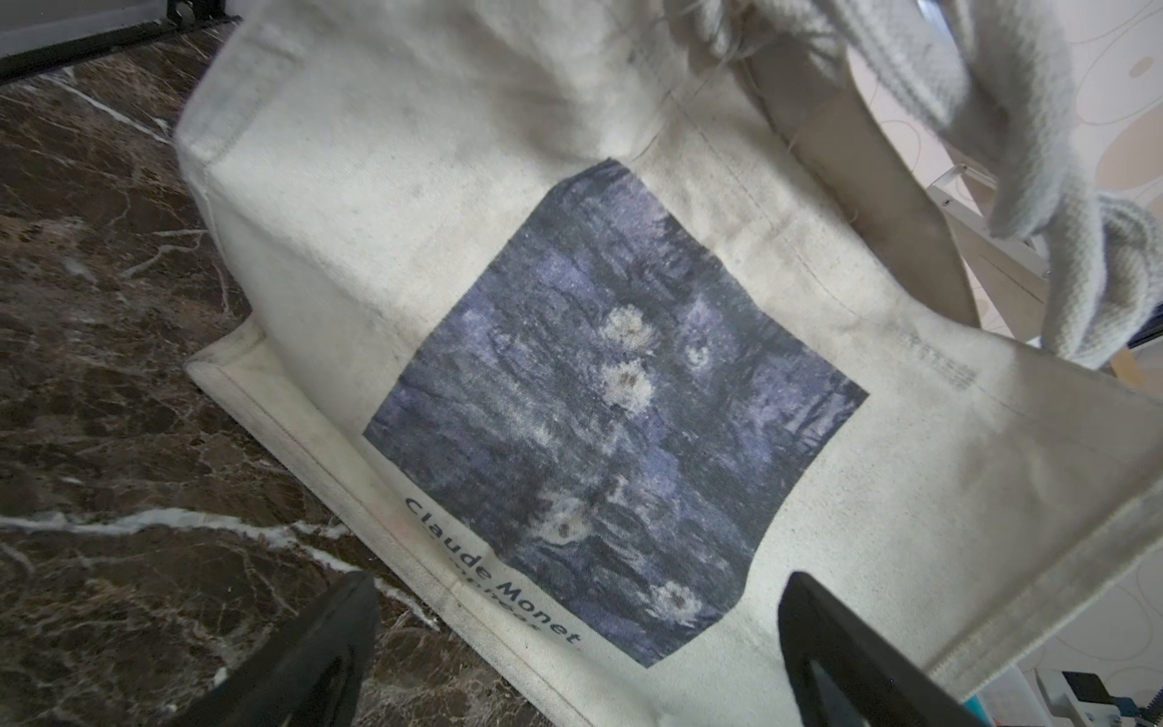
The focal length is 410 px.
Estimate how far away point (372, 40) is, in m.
0.13
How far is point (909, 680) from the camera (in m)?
0.06
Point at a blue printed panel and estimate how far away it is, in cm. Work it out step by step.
Pixel: (604, 403)
Opposite edges: (472, 287), (764, 532)
Size in pixels = √((764 - 472)² + (532 - 287)²) = 381 px
Physical size ≈ 15.0 cm
Distance = focal length × physical size / size in pixels = 410 × 15.0 / 381 = 16.1 cm
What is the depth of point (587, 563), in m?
0.17
